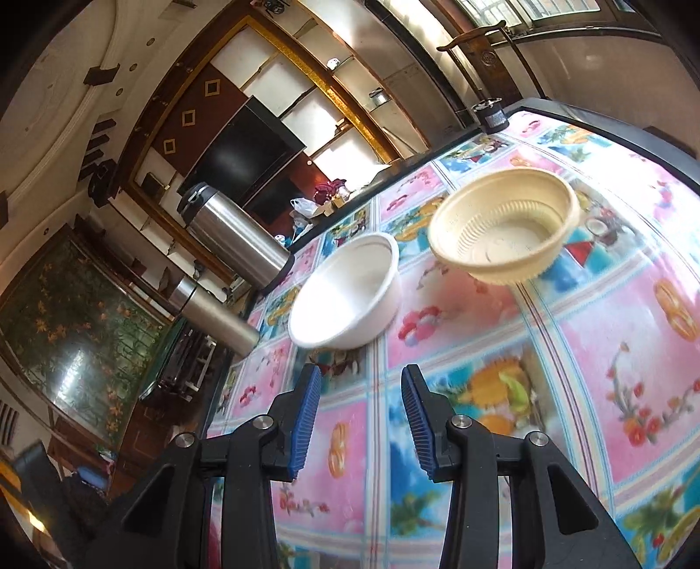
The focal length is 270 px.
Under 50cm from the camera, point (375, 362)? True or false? true
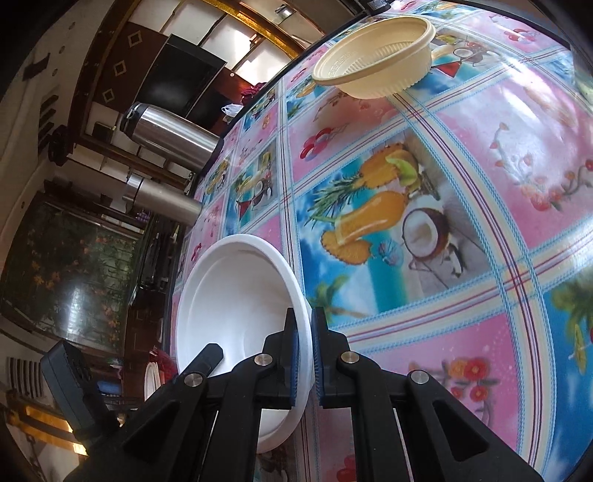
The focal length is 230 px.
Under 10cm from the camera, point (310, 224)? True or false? false
